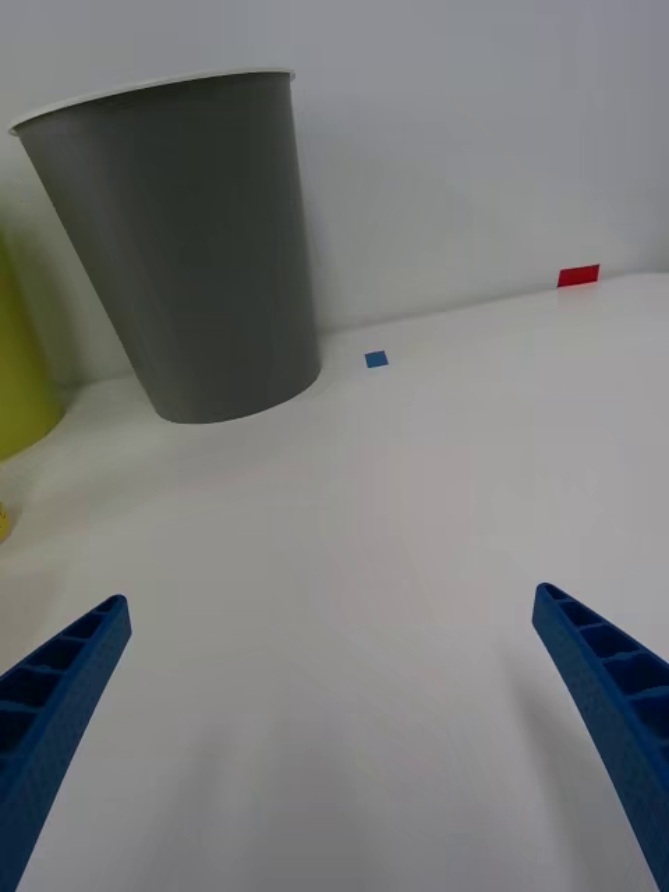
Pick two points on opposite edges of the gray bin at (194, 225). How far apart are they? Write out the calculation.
Physical size: about 22.8 cm
Edge pixels: (148, 85), (205, 422)
Size in the image = sqrt((205 - 148)^2 + (422 - 85)^2) = 342 px
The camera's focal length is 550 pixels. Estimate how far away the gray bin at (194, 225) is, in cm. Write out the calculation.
Distance = focal length * physical size / size in the image = 550 * 22.8 / 342 = 36.7 cm
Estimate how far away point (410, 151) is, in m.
0.515
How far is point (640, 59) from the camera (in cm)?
49.7
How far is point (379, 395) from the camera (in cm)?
43.2
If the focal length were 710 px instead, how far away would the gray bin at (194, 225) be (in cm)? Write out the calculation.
Distance = focal length * physical size / size in the image = 710 * 22.8 / 342 = 47.3 cm
